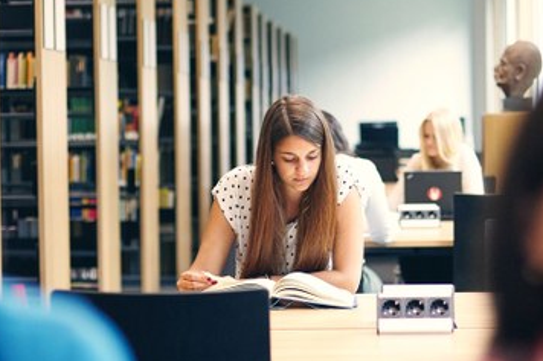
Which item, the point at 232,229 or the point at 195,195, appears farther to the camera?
the point at 195,195

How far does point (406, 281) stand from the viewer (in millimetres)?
5537

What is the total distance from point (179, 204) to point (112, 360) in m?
8.80

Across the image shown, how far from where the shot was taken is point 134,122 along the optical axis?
28.6 feet

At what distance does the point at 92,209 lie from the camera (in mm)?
7923

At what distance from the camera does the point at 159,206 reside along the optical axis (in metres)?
9.96

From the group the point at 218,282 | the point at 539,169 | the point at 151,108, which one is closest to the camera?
the point at 539,169

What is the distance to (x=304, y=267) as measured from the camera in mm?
3564

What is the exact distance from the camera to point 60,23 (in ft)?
21.2

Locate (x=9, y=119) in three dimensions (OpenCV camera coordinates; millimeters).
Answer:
(-1536, -358, 7405)

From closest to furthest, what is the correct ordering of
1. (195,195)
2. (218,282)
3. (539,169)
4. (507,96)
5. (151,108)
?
(539,169) → (218,282) → (507,96) → (151,108) → (195,195)

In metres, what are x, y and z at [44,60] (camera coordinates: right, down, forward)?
(-1.10, -0.59, 6.15)

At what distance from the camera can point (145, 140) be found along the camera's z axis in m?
8.56

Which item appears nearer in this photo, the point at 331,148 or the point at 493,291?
the point at 493,291

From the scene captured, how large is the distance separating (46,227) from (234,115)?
6.78 metres

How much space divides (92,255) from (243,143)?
5458 mm

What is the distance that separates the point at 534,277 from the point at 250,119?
43.5 ft

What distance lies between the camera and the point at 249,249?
356 cm

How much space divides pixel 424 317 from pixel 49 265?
364cm

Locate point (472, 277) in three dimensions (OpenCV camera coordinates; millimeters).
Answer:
(678, 330, 4216)

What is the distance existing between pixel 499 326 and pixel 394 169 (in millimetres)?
7392

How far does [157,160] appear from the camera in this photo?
9196 millimetres
